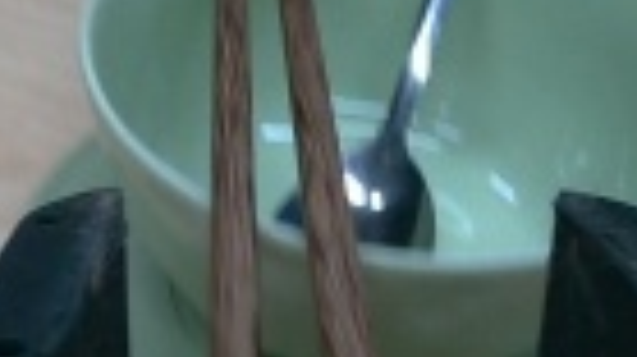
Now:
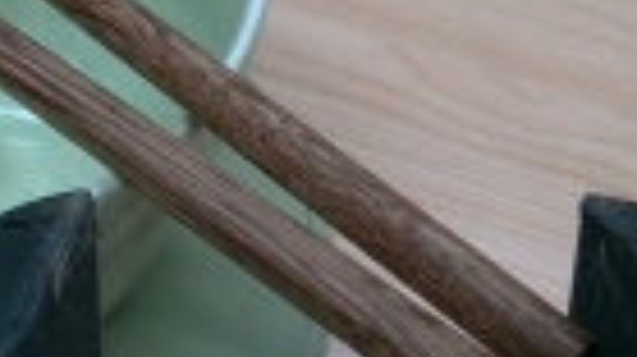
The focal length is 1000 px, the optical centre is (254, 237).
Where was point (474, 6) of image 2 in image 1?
out of view
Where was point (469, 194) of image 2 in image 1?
out of view
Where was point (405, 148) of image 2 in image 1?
out of view
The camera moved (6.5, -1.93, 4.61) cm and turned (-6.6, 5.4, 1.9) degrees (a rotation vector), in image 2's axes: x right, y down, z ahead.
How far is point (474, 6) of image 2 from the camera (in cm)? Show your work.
Same point in image 1: out of view, so can't triangulate
Estimated depth: about 24.8 cm
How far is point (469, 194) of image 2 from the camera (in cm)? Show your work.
Same point in image 1: out of view, so can't triangulate
Estimated depth: about 21.0 cm
